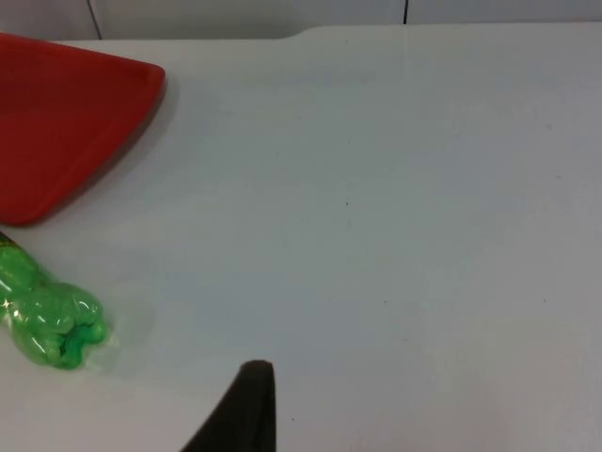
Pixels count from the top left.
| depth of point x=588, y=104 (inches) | 23.7 |
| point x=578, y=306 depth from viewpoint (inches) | 17.6 |
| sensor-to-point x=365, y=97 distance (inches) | 24.8 |
